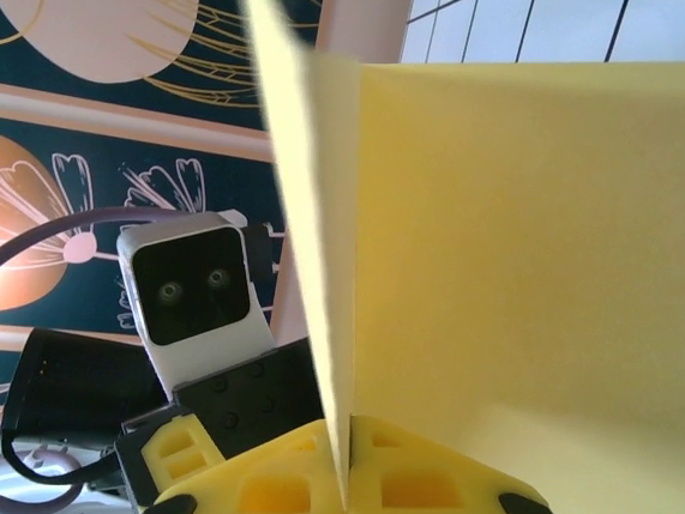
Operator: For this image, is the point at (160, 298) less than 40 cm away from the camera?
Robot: yes
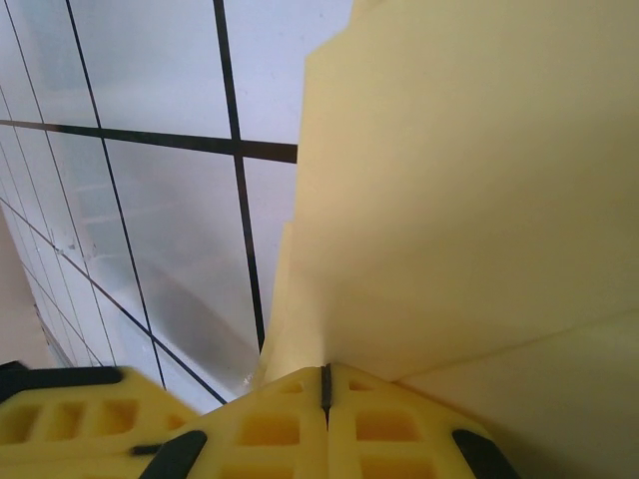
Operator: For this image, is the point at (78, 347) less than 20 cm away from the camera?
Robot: no
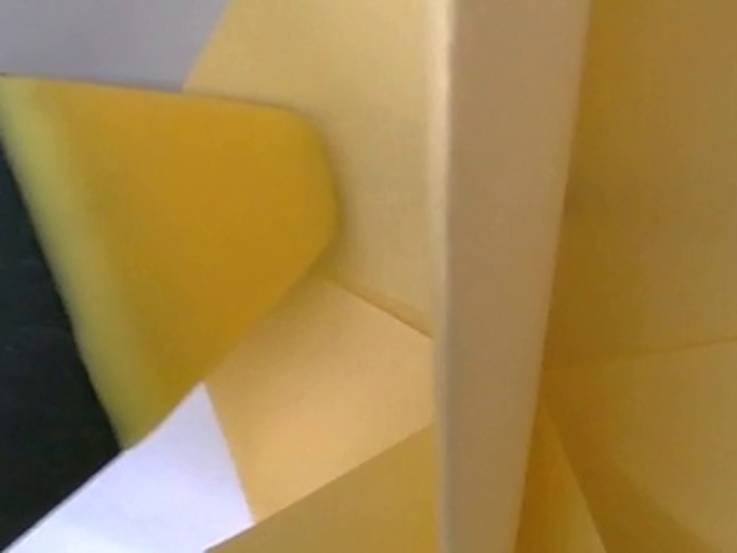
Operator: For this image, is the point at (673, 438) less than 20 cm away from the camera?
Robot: yes
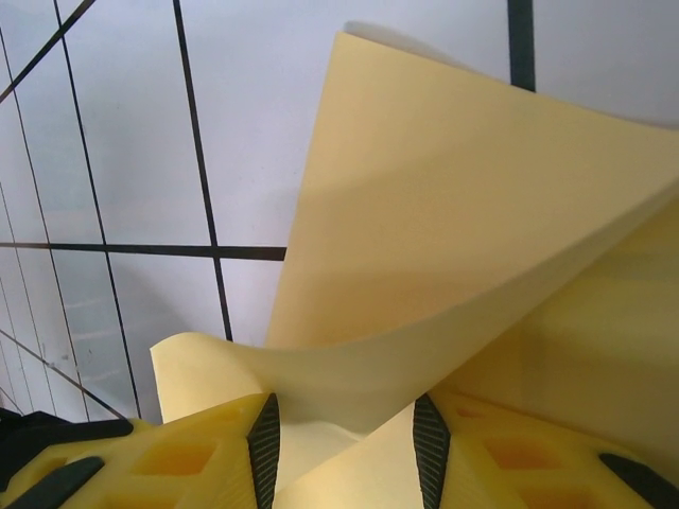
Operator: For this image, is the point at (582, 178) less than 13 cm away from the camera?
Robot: yes
